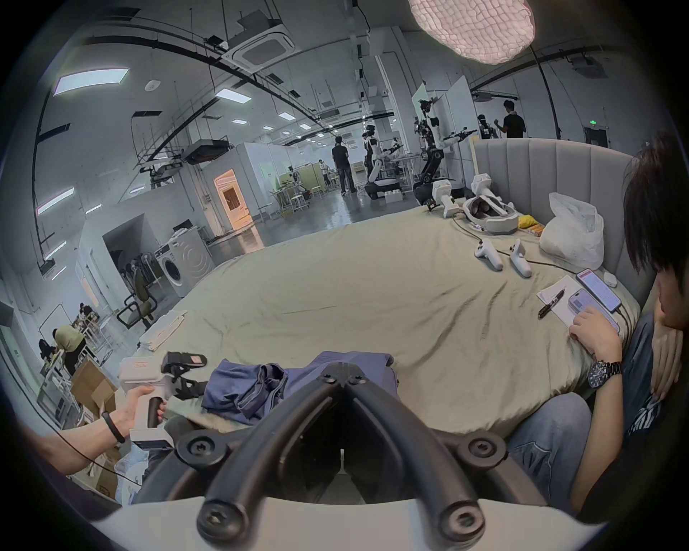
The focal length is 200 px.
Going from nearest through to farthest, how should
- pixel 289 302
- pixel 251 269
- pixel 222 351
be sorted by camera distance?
pixel 222 351
pixel 289 302
pixel 251 269

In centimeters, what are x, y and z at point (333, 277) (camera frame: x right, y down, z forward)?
(-3.7, 0.5, 70.1)

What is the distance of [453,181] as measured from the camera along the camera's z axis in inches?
95.04

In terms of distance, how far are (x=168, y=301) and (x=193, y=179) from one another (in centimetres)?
582.3

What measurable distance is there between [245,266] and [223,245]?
17.506 feet

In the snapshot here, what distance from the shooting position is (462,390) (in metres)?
0.261

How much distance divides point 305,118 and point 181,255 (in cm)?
695.9

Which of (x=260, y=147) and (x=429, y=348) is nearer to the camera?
(x=429, y=348)

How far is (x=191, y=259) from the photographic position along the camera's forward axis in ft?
7.533

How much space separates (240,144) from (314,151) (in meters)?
2.796

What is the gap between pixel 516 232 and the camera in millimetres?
580

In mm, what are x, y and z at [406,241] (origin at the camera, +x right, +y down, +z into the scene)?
(247, -135, 779)

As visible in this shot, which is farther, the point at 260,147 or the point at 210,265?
the point at 260,147

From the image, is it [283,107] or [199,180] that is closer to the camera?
[283,107]

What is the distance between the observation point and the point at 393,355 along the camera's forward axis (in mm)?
369

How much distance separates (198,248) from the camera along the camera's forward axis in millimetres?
2419

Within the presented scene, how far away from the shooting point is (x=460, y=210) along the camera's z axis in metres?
0.846

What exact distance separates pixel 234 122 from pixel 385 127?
5732mm

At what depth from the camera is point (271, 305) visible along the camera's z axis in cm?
65.0

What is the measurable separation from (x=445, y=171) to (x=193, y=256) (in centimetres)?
491.7

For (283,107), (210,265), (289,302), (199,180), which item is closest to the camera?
(289,302)

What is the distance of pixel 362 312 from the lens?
50.6cm

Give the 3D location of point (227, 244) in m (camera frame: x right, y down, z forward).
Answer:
(-3.408, -0.916, 5.251)
